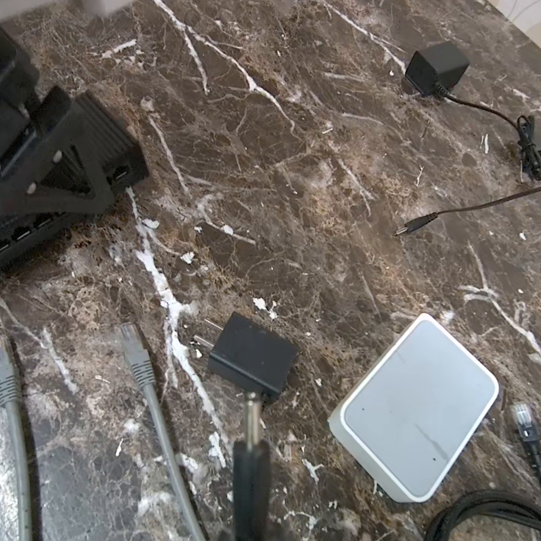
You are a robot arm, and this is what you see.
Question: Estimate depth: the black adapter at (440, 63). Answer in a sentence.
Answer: Along the camera's viewing axis, the black adapter at (440, 63) is 38 centimetres out.

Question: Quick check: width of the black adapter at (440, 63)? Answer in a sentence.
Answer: The breadth of the black adapter at (440, 63) is about 6 centimetres.

